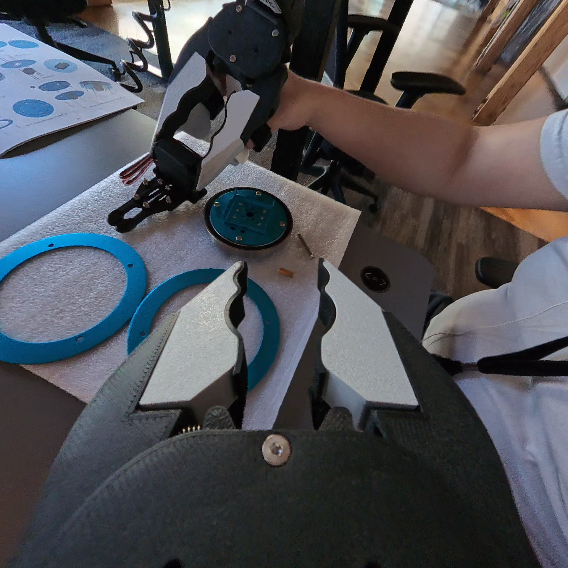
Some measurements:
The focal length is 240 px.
Operator: Less than 600 millimetres between the lens and the round blue base disc located at (x=249, y=216)?
Robot: yes
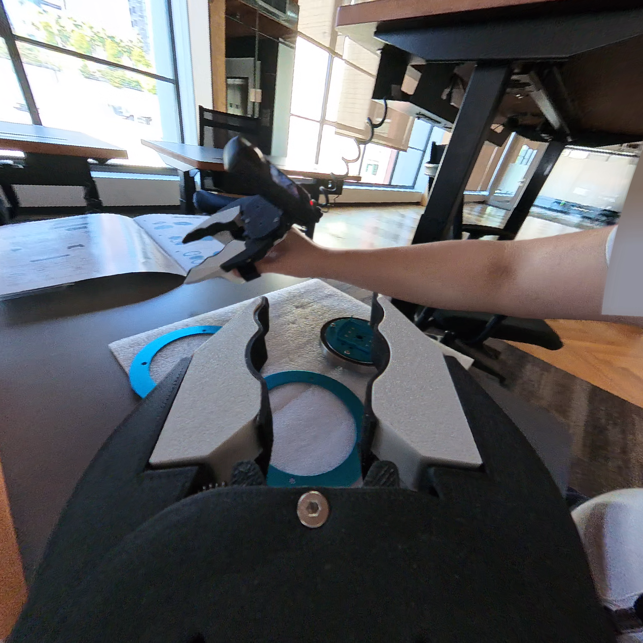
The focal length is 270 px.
Operator: Less than 2000 millimetres between the lens and the spot at pixel (x=173, y=88)?
Robot: no
